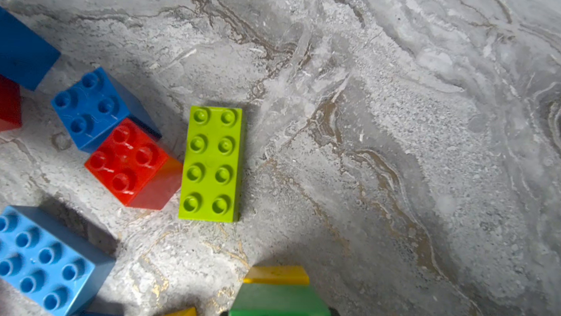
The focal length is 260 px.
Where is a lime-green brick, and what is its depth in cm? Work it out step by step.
Position in the image: (212, 164)
Endpoints: (207, 220), (218, 107)
Apparent size = √((218 - 207)² + (220 - 107)²) = 114 px
Actual size ≈ 6.3 cm
Distance = focal length × actual size / apparent size = 260 × 6.3 / 114 = 14.4 cm
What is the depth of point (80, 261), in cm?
14.5
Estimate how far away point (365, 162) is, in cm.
17.0
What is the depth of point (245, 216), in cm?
16.6
